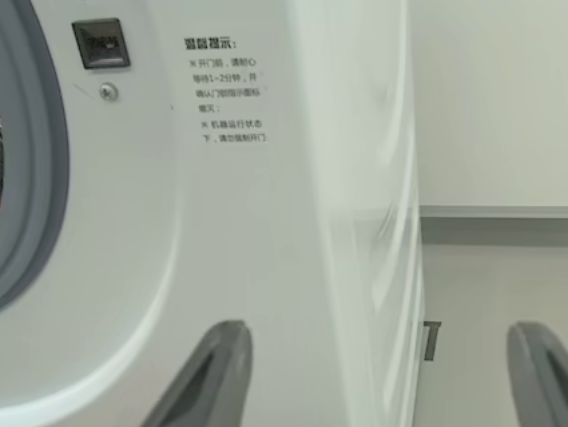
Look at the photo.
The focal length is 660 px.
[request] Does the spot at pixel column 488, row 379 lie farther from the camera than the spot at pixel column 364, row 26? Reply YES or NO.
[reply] YES
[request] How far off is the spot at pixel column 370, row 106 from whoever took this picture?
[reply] Around 39.0 cm
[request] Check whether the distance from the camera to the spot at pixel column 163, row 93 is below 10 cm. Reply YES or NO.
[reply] NO
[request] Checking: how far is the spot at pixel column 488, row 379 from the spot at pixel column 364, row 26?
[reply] Around 46.6 cm
